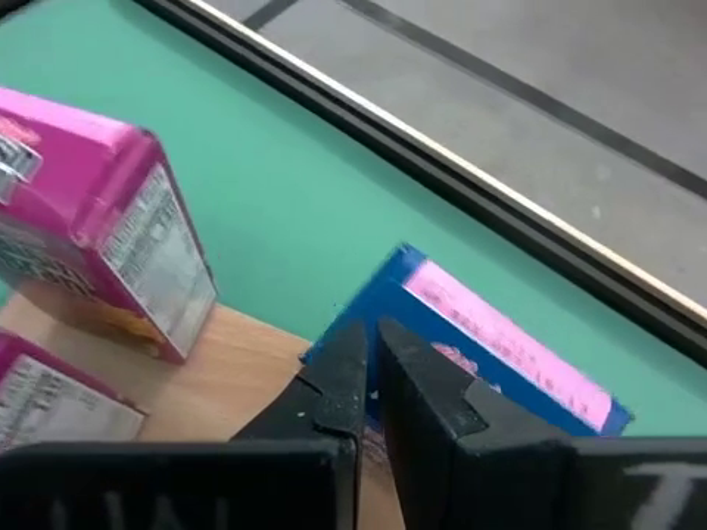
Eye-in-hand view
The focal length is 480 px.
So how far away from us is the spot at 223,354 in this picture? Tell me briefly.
It's about 232 mm away.
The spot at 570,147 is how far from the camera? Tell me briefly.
Roughly 1486 mm.
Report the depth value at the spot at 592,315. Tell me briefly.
It's about 306 mm away.
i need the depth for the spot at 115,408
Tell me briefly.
About 182 mm from the camera.
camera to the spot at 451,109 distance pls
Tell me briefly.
Roughly 1517 mm.
